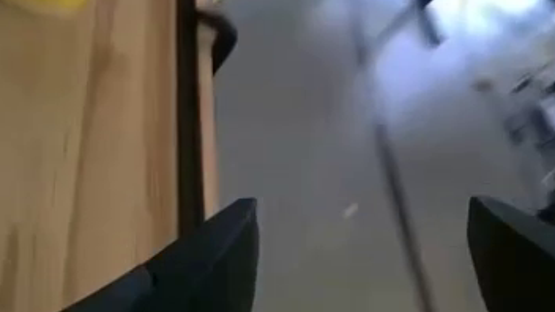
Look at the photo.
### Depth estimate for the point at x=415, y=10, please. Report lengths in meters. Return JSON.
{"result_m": 3.20}

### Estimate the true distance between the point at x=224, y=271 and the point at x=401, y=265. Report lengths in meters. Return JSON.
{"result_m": 2.01}

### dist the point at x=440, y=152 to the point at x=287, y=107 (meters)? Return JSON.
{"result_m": 0.92}

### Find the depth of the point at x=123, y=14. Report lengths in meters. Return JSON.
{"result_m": 0.60}

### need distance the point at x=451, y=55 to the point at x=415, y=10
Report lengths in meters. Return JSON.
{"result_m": 0.38}

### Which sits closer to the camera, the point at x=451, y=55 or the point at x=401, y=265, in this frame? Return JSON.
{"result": "point at x=401, y=265"}

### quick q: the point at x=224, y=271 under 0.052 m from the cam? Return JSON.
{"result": false}

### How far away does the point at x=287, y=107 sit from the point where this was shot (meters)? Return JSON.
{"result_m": 2.11}

